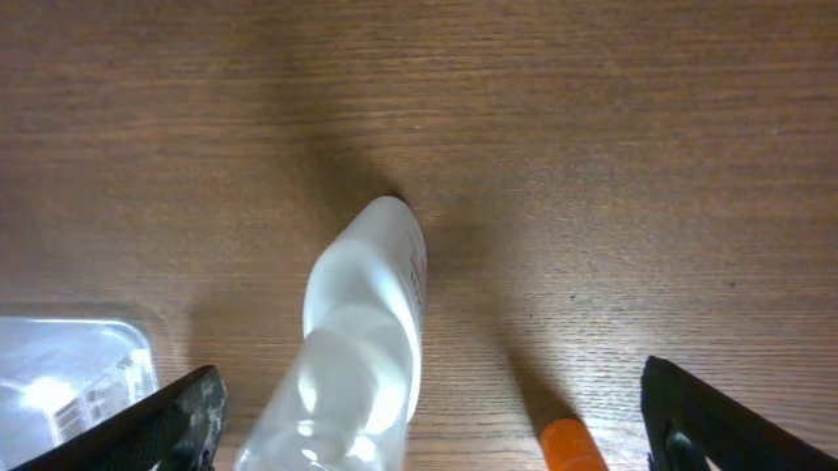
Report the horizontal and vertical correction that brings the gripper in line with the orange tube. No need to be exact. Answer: Right 77 mm, then down 113 mm
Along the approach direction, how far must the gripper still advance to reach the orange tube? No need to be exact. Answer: 73 mm
